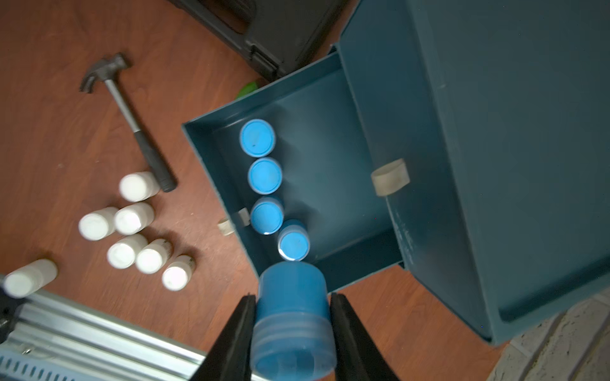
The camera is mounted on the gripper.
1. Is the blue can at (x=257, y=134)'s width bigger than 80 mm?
No.
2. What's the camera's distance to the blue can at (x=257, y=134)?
20.0 cm.
